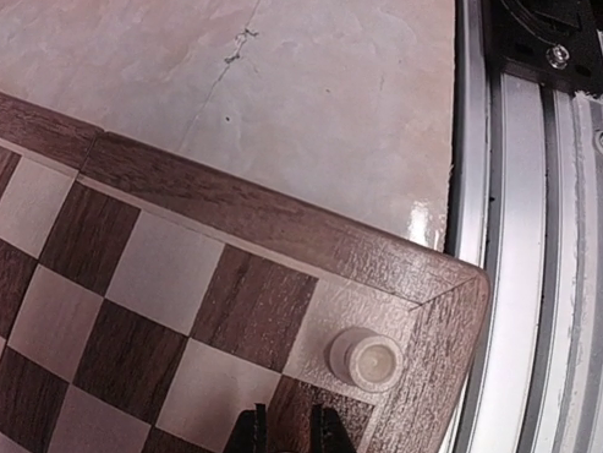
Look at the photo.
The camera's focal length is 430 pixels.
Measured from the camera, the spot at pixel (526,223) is 6.5 in away.
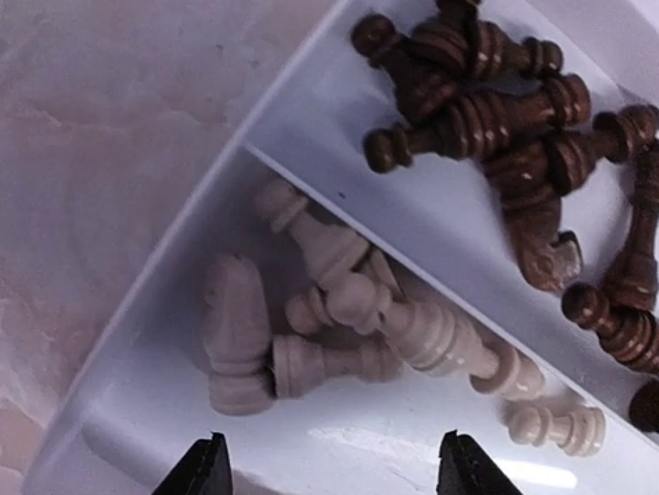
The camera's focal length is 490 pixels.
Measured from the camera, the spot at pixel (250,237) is 4.8 in away.
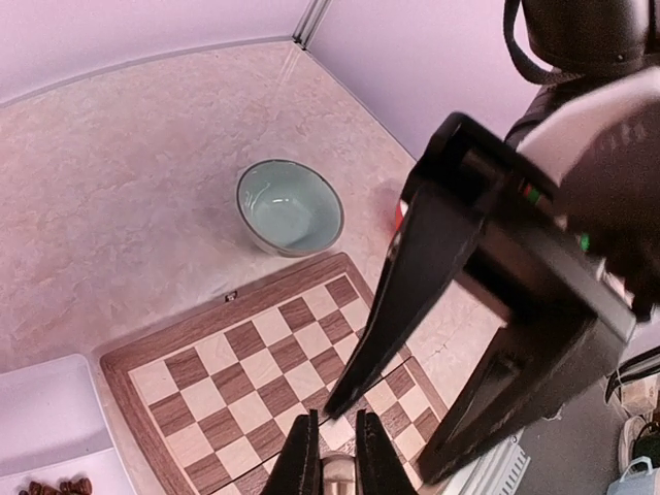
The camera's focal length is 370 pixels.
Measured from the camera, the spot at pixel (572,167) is 3.1 in away.
